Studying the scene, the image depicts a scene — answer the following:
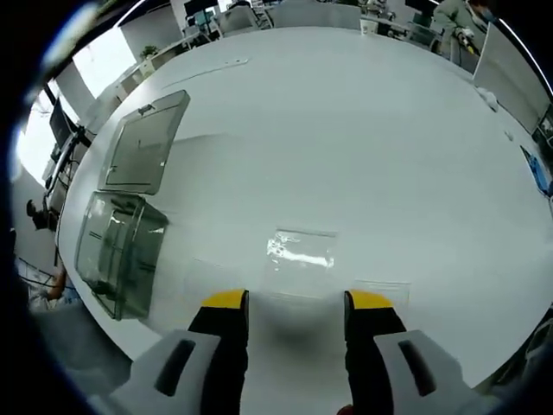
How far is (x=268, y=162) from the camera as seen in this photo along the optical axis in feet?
0.573

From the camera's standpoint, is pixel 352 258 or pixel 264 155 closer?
pixel 352 258

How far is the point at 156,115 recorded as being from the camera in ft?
0.489

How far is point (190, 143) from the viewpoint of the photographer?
0.205 m

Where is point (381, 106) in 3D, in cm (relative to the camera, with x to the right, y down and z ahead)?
(12.8, -14.6, 20.4)

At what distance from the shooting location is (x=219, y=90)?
0.865 feet

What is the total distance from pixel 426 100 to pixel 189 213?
40.4 cm

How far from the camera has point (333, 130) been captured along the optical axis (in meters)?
0.187

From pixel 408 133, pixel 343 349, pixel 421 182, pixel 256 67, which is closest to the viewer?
pixel 343 349

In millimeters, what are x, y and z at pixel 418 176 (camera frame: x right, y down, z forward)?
(133, -35, 153)

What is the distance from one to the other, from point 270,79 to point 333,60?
161 millimetres

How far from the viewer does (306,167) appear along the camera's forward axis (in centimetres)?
16.8

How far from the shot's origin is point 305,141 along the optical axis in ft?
0.599

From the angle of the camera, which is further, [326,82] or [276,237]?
[326,82]

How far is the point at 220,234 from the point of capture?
5.83 inches

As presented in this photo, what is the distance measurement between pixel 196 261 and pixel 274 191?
9.4 centimetres

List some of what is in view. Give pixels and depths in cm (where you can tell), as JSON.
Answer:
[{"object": "clear divider", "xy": [301, 252]}, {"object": "white table", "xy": [363, 147], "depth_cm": 17.3}, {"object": "clear box", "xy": [119, 251]}]

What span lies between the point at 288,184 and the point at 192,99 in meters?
0.289
